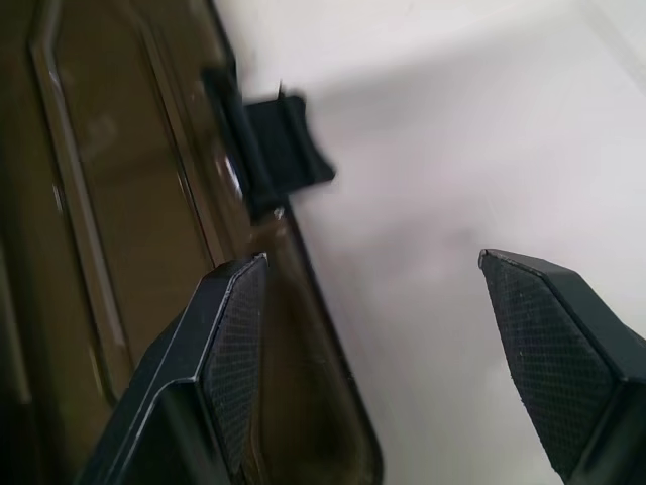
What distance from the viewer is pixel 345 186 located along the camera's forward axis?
0.127 m

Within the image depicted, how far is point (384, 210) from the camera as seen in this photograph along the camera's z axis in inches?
4.98

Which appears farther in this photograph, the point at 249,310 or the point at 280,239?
the point at 280,239

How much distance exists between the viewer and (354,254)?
0.394 ft

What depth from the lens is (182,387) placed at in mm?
58

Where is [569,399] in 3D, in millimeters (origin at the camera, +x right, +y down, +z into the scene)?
(42, 26, 66)

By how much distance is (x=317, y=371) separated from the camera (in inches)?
4.32

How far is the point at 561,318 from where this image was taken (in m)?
0.068

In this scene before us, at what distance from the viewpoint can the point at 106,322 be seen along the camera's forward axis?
10.5 cm

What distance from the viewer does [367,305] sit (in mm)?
115

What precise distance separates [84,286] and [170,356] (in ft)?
0.200

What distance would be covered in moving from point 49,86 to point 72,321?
77 mm

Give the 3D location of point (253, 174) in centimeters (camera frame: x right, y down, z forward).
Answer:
(-1.9, -2.0, 11.6)

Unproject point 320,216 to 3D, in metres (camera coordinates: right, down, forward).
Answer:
(0.001, -0.008, 0.122)

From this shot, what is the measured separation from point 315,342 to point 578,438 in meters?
0.066

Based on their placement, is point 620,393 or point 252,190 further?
point 252,190

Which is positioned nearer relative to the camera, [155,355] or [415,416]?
[155,355]

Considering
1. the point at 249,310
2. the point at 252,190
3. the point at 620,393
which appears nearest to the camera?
the point at 620,393

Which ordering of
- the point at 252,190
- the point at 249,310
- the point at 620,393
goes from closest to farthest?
1. the point at 620,393
2. the point at 249,310
3. the point at 252,190

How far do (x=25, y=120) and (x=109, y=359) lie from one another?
78 millimetres

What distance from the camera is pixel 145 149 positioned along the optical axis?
123 mm

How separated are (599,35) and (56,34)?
0.208 m

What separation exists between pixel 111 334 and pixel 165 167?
51mm
